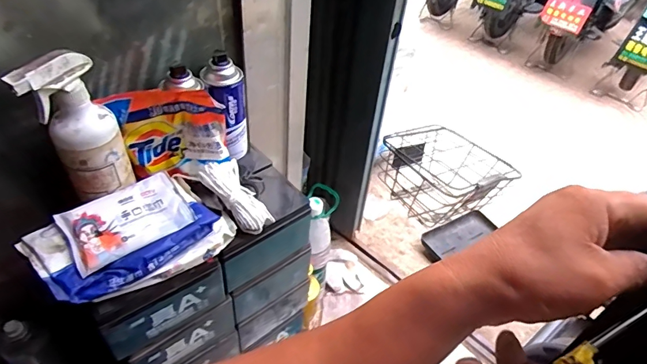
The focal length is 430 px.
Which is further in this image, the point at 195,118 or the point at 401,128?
the point at 401,128

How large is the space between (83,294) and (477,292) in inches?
15.58

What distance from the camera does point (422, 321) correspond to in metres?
0.27

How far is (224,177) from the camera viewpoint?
56.1 centimetres

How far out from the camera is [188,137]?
575mm

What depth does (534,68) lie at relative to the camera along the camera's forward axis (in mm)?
2531

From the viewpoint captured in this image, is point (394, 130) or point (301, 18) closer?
point (301, 18)

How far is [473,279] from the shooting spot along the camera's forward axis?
263 millimetres

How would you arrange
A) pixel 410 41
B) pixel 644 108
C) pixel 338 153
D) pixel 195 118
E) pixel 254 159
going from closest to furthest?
pixel 195 118, pixel 254 159, pixel 338 153, pixel 410 41, pixel 644 108

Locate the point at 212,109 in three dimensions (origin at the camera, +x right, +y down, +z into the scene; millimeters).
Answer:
(-141, -92, 544)

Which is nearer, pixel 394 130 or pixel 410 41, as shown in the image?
pixel 410 41

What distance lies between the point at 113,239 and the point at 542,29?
255.1 centimetres

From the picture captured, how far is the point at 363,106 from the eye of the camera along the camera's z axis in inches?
38.06

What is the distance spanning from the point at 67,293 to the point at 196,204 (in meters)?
0.17

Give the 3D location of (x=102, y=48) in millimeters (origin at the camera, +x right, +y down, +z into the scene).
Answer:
(-258, -157, 501)

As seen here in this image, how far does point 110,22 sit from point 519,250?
50.0 centimetres

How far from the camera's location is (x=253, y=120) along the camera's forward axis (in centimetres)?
74.6

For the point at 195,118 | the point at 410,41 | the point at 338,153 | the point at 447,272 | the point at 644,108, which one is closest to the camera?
the point at 447,272

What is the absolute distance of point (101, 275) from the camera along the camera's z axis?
45.9 centimetres

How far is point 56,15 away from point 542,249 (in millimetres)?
508

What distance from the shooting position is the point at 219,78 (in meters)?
0.58

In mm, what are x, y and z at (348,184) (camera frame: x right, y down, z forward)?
(64, 5, 1087)

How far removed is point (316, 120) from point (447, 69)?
0.55 meters
